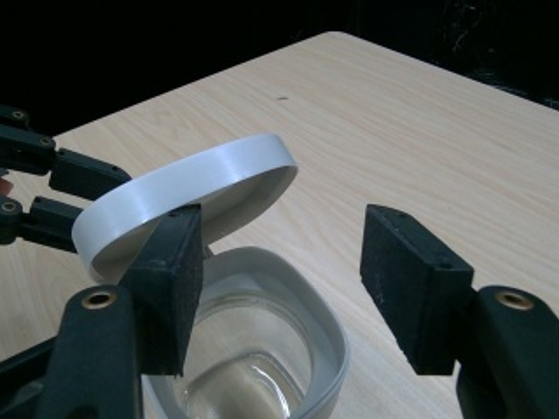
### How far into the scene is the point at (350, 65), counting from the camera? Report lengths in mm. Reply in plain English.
In camera coordinates, the point at (350, 65) has a depth of 530 mm.

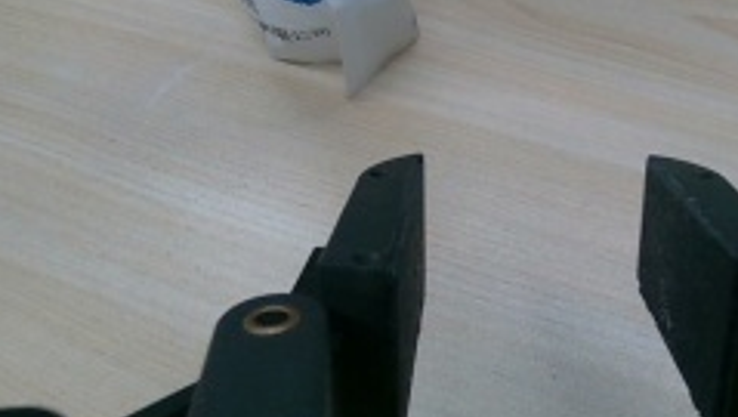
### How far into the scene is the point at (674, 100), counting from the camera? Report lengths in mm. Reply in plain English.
In camera coordinates, the point at (674, 100) has a depth of 181 mm.

